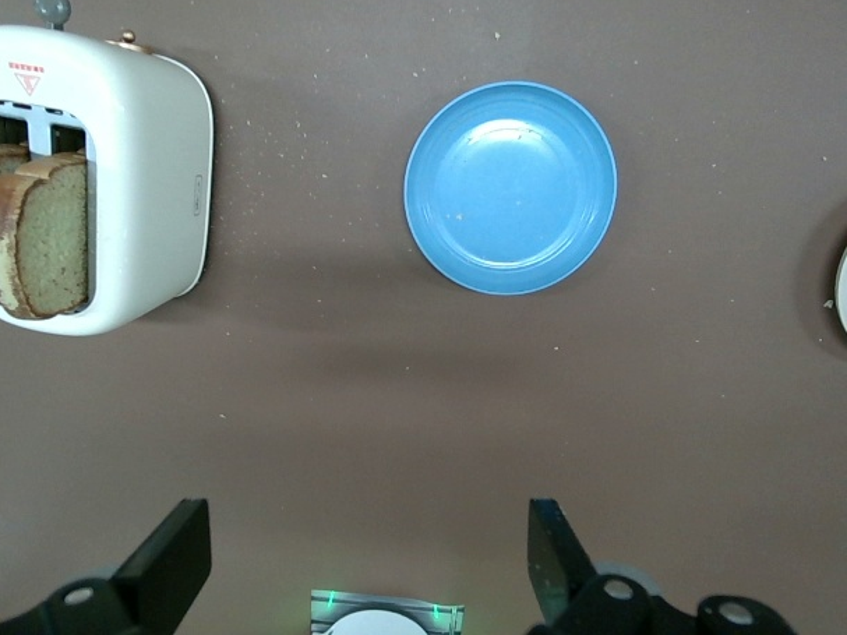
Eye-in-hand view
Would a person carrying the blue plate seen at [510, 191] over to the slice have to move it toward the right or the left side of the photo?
left
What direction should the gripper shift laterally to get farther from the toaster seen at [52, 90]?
right
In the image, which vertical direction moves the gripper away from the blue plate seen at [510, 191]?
down
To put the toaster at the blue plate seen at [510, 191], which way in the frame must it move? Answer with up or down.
down
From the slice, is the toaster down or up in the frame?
up
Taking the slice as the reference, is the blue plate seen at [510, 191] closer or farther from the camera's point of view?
farther
